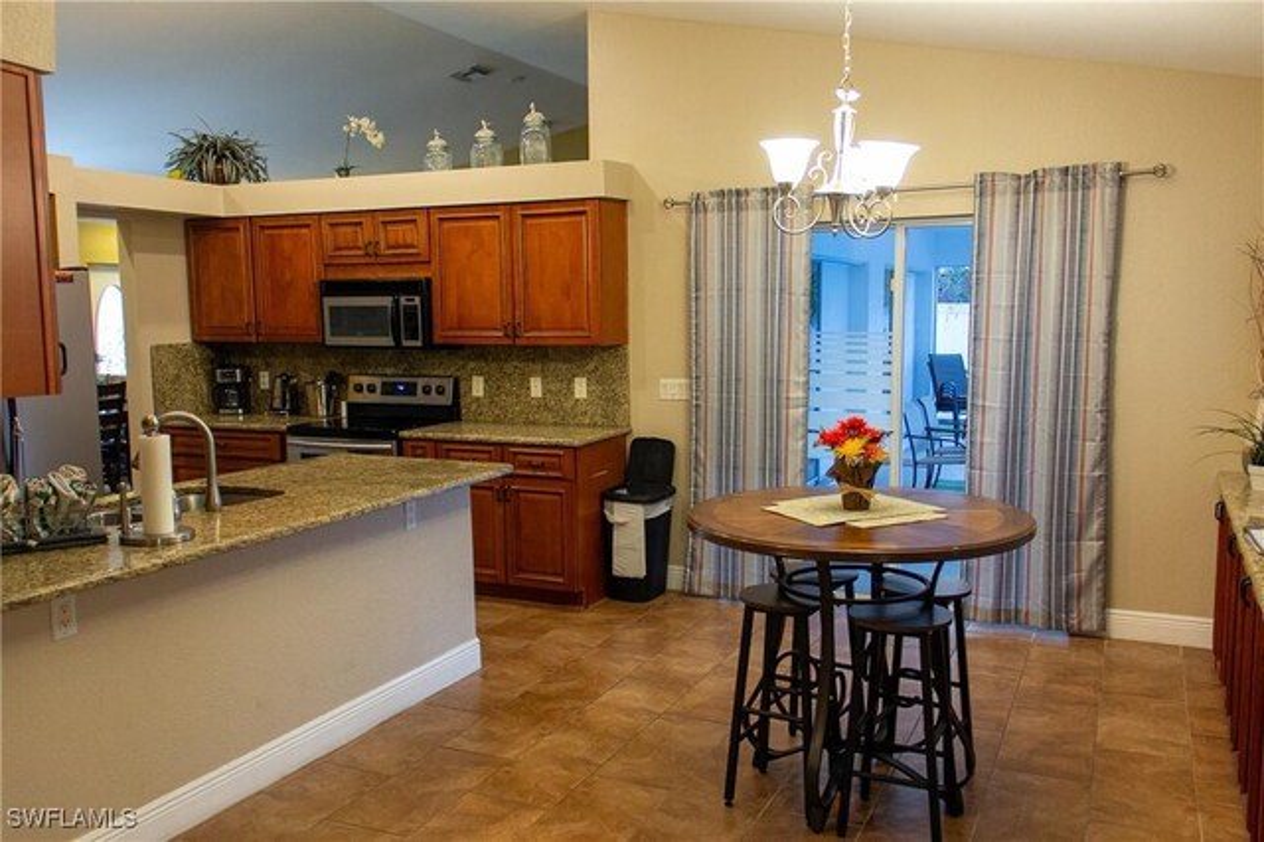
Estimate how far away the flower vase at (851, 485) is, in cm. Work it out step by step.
Edges: (828, 472), (877, 472)
Physical size ≈ 15.6 cm
Apparent size = 877 - 828 = 49 px
Focal length ≈ 1030 px
Distance from the camera = focal length * physical size / apparent size = 1030 * 15.6 / 49 = 327.9 cm
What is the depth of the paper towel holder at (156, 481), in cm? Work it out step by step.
Edges: (155, 415), (155, 546)
Physical size ≈ 36.4 cm
Apparent size = 546 - 415 = 131 px
Distance from the camera = focal length * physical size / apparent size = 1030 * 36.4 / 131 = 286.2 cm
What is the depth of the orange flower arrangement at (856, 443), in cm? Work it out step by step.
Edges: (816, 439), (886, 438)
Physical size ≈ 21.8 cm
Apparent size = sqrt((886 - 816)^2 + (439 - 438)^2) = 70 px
Distance from the camera = focal length * physical size / apparent size = 1030 * 21.8 / 70 = 320.8 cm
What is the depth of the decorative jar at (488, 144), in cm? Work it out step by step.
Edges: (486, 120), (486, 167)
Physical size ≈ 25.8 cm
Apparent size = 167 - 120 = 47 px
Distance from the camera = focal length * physical size / apparent size = 1030 * 25.8 / 47 = 565.4 cm
